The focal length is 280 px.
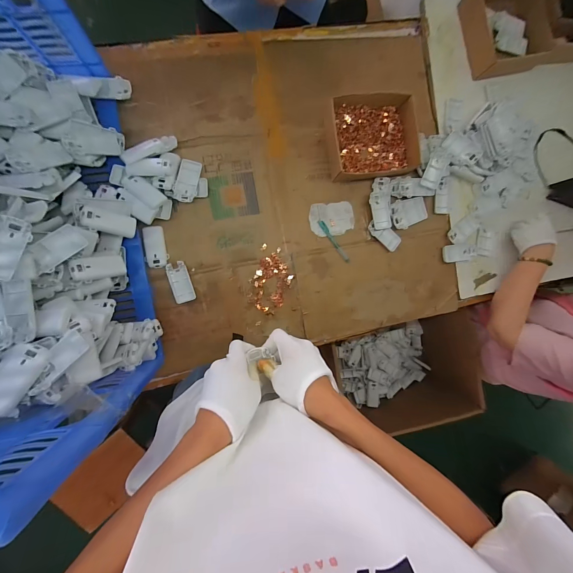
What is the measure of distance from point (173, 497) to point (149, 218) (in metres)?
0.514

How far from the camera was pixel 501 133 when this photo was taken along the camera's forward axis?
684 mm

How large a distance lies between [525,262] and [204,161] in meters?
0.827

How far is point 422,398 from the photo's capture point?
1.021 meters

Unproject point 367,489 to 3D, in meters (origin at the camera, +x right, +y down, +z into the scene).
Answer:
(0.071, 0.178, 0.246)

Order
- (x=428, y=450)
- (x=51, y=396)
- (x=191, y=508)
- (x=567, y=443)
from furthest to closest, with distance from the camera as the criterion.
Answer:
1. (x=428, y=450)
2. (x=567, y=443)
3. (x=51, y=396)
4. (x=191, y=508)

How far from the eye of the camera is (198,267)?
661 millimetres

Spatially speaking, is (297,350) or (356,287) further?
(356,287)

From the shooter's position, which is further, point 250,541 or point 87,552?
point 87,552

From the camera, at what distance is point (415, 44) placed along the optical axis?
28.49 inches

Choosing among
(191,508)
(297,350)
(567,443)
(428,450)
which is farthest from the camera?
(428,450)

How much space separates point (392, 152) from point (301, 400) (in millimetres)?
646

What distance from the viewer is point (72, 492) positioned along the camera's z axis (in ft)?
2.813

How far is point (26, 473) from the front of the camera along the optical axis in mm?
273

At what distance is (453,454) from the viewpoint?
1.666m

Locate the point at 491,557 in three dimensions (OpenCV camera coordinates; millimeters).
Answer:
(193, 255, 264)

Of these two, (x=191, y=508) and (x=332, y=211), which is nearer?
(x=191, y=508)

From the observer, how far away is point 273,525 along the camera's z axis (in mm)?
240

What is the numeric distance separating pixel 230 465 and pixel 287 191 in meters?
0.577

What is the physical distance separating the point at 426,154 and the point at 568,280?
3.653 ft

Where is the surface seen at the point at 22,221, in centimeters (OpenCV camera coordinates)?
(-41.5, -10.2, 44.0)

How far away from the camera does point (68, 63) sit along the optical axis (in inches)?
21.82

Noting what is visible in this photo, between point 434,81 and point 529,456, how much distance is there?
1723 mm
